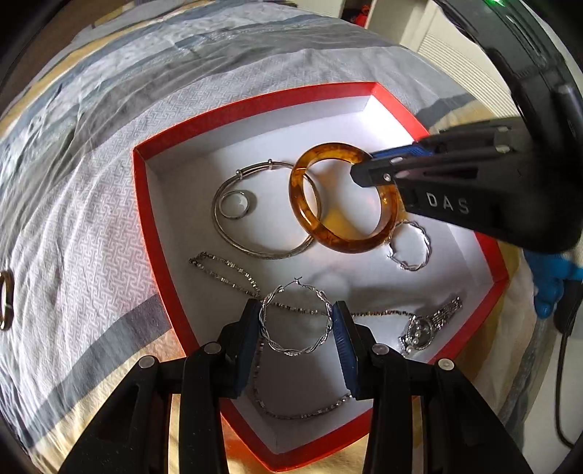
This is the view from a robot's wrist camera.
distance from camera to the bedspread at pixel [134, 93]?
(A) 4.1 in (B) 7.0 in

(B)

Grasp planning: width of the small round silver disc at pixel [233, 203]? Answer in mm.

20 mm.

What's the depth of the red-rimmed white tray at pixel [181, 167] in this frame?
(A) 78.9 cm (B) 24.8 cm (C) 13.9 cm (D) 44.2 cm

(C)

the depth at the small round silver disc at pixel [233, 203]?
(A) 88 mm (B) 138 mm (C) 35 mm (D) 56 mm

(B)

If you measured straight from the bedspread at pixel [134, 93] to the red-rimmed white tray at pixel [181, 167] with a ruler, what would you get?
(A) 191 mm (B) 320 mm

(A)

